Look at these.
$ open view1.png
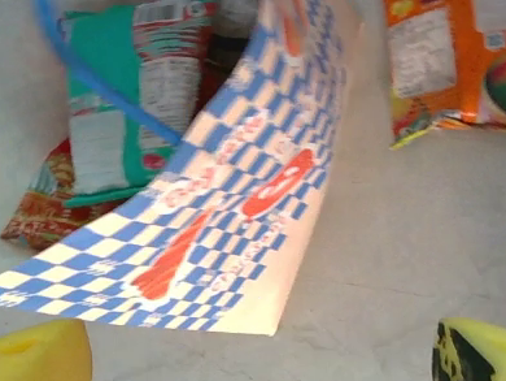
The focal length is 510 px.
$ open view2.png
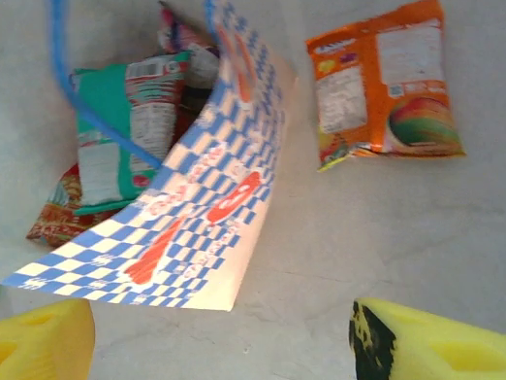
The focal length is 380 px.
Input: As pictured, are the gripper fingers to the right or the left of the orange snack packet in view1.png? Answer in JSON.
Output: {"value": "left"}
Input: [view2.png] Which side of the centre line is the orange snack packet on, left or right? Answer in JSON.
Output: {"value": "right"}
